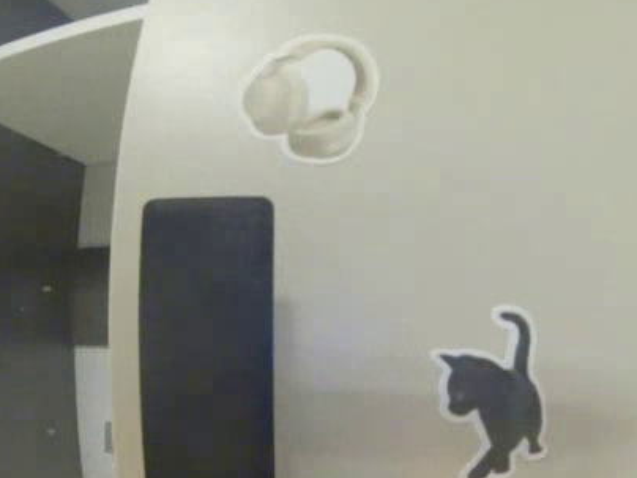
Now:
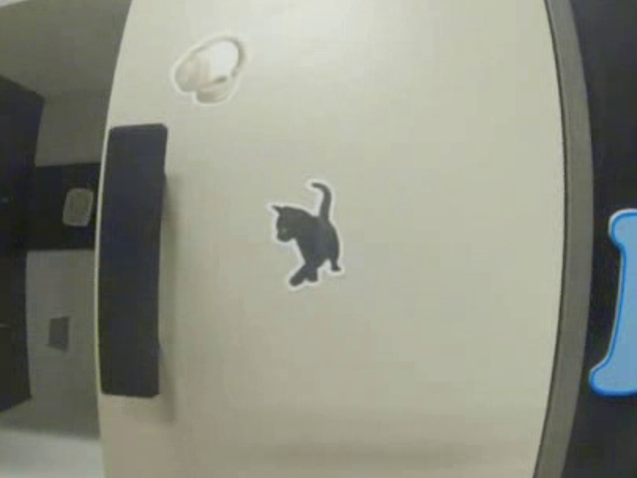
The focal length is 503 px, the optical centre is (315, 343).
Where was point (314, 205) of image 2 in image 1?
[506, 335]
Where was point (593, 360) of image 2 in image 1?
out of view
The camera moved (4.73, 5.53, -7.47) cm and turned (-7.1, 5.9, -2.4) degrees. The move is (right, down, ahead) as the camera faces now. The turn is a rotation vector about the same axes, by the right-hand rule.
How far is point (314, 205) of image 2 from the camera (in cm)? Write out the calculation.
In image 1: (506, 335)
Lens distortion: too large to triangulate
Estimated depth ≈ 23.7 cm
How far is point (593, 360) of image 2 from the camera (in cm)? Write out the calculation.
In image 1: out of view, so can't triangulate
Estimated depth ≈ 57.4 cm
